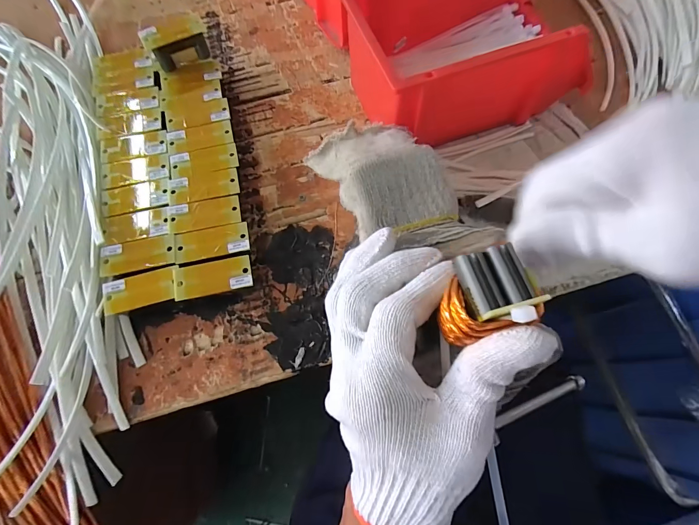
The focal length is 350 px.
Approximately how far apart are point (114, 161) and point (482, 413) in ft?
1.391

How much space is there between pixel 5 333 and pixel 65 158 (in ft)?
0.626

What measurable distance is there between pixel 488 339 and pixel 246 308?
25.0 cm

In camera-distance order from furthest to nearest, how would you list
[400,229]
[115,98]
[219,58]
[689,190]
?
[219,58], [115,98], [400,229], [689,190]

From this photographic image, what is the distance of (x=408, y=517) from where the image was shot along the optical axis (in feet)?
0.590

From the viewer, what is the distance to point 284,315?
34.6 cm

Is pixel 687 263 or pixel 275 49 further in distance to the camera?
pixel 275 49

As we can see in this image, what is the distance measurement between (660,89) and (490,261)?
1.531 ft

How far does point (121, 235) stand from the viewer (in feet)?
1.141

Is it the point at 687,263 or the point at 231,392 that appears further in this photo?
the point at 231,392

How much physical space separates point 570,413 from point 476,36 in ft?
1.679

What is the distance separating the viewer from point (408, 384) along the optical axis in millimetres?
171

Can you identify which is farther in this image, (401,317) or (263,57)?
(263,57)

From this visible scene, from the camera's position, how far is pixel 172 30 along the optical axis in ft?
1.316

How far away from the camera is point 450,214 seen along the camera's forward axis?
0.838 ft

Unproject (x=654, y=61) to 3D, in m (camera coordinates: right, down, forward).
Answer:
(0.390, -0.256, 0.442)

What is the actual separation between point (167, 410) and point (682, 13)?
0.757m

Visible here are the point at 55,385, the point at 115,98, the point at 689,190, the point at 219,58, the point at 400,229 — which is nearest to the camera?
the point at 689,190

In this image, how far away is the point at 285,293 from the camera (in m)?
0.352

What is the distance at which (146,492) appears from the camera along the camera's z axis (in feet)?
2.178

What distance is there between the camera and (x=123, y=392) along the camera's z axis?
0.323 m

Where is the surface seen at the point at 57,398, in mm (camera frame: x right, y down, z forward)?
(-262, 122, 311)

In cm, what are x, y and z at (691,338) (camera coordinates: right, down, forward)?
(58.9, 13.0, 59.6)
